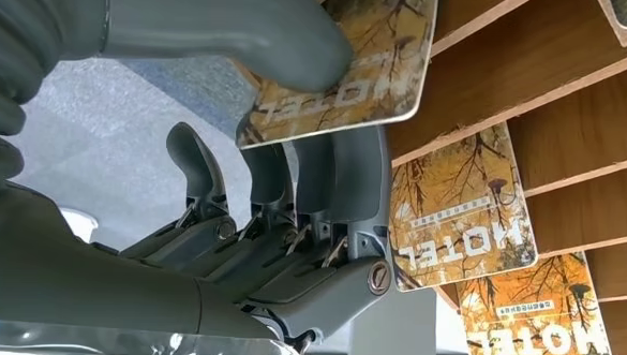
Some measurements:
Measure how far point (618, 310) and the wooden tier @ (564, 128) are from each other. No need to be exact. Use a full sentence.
As the crow flies, point (618, 310) to the wooden tier @ (564, 128) is 10 cm.
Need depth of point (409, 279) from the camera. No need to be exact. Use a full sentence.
From the viewpoint of this photo, point (409, 279) is 19 cm away.
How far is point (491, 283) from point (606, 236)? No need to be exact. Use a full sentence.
Taking depth into account, point (491, 283) and point (606, 236) are 7 cm apart.
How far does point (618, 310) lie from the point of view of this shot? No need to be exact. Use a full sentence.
The depth of point (618, 310) is 20 cm.
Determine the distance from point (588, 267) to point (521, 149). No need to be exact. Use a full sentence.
Point (588, 267) and point (521, 149) sit about 7 cm from each other.
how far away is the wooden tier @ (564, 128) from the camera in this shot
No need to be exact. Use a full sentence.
From where the picture was taken, the wooden tier @ (564, 128) is about 16 cm away.
